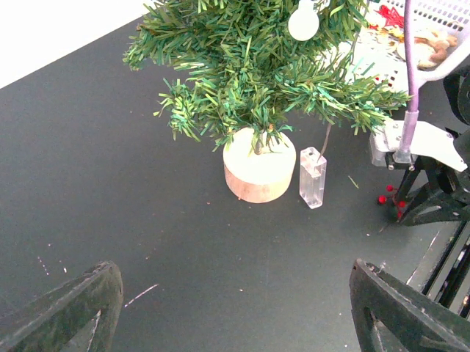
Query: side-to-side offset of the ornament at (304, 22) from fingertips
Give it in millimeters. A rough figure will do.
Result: right: 33 millimetres
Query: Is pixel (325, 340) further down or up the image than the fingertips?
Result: down
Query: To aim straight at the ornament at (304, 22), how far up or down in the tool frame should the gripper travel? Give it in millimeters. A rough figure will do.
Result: up: 80 millimetres
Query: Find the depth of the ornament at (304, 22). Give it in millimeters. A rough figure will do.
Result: about 145 millimetres
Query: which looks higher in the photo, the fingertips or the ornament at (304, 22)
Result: the ornament at (304, 22)
